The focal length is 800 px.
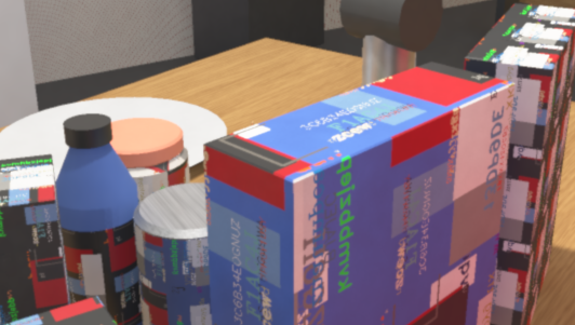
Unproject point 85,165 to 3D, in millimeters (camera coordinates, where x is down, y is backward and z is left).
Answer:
(2, -517, 128)

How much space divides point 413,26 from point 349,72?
1.248ft

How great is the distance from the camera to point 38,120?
0.931 meters

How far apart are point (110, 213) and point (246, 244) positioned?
0.199 m

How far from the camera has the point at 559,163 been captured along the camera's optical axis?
0.595 meters

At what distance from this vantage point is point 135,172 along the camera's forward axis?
62.3 cm

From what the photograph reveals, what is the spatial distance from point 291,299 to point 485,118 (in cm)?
14.9

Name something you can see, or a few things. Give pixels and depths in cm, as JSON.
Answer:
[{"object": "bottle", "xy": [99, 222], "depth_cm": 52.3}]

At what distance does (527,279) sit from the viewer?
0.513 m

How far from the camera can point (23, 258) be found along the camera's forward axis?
1.382ft

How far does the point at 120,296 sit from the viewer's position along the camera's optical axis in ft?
1.804

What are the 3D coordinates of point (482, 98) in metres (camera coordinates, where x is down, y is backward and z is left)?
(-0.033, -0.402, -0.100)

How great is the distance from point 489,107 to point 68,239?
0.937 ft

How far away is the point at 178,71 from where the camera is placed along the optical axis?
1.143 m

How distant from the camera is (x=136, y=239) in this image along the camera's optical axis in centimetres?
52.0
